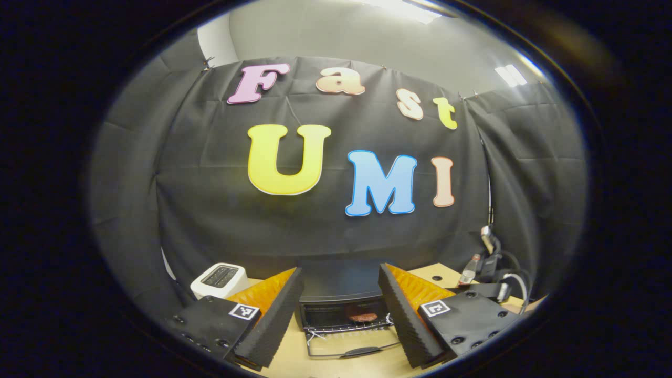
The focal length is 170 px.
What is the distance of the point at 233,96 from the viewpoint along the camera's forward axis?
56.6cm

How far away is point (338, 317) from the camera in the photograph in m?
0.386

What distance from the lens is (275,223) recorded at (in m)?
0.606

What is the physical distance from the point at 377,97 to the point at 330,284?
0.898 metres

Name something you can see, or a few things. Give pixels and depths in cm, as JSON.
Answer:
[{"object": "white toaster", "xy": [219, 279], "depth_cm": 34.8}, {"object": "black electric oven", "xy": [336, 286], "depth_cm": 37.4}]

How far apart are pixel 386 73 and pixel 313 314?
1311mm

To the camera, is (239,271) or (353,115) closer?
(239,271)

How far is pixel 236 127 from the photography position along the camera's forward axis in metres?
0.570

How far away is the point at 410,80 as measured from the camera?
732 millimetres

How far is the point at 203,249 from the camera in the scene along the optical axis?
1.742ft

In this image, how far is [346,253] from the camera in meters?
0.677

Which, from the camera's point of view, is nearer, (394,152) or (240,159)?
(240,159)

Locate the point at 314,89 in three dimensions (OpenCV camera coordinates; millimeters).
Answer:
(-99, -549, 639)

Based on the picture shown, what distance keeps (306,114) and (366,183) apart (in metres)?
0.422

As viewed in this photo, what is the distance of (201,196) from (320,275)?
0.576 m

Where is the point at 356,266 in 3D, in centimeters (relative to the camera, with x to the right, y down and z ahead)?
(6.5, 27.0, 48.9)

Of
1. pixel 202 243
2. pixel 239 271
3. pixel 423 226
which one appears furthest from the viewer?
pixel 423 226

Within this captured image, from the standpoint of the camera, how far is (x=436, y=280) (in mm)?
581
